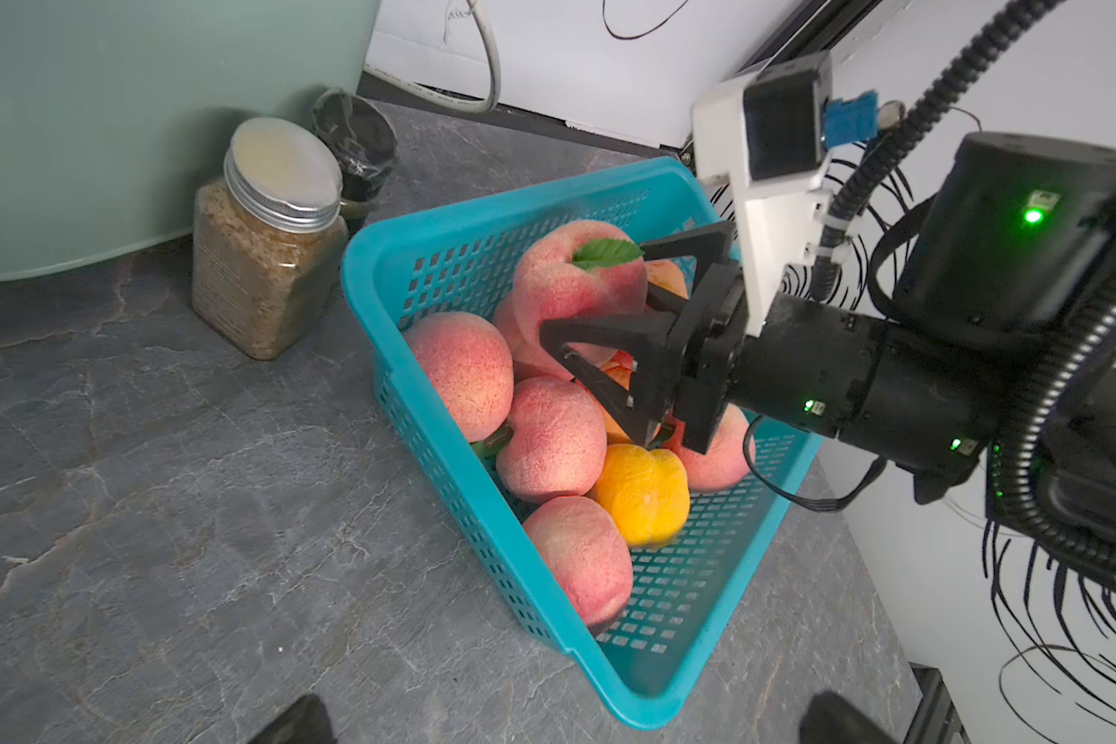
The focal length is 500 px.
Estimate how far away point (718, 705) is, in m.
0.41
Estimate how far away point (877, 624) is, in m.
0.59
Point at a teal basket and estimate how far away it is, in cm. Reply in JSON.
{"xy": [429, 262], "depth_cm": 26.5}
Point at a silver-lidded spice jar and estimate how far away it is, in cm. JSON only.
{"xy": [271, 231], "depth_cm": 21.1}
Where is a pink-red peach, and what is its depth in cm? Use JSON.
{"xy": [578, 541], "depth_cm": 27.7}
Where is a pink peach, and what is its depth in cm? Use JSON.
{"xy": [459, 346], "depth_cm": 27.3}
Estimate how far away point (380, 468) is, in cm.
30.4
